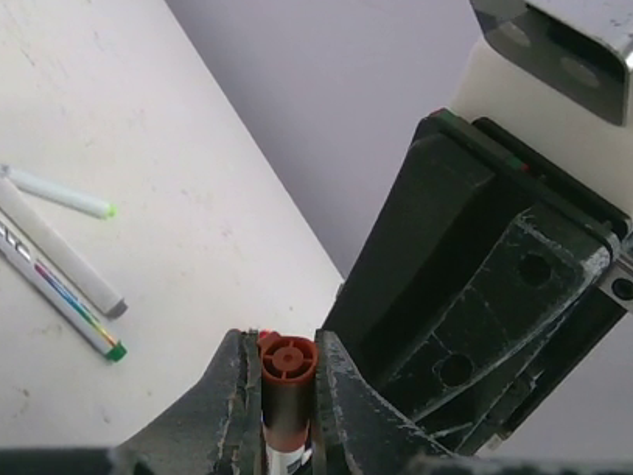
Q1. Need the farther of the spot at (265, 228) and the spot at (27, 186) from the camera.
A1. the spot at (265, 228)

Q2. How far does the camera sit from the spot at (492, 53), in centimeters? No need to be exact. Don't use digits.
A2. sixteen centimetres

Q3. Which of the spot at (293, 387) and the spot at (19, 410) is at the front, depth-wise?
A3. the spot at (293, 387)

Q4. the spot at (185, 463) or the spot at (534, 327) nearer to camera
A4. the spot at (185, 463)

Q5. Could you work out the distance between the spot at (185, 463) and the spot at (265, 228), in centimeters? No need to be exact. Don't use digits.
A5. fifty centimetres

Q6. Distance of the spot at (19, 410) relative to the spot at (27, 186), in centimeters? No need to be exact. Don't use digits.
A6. thirteen centimetres

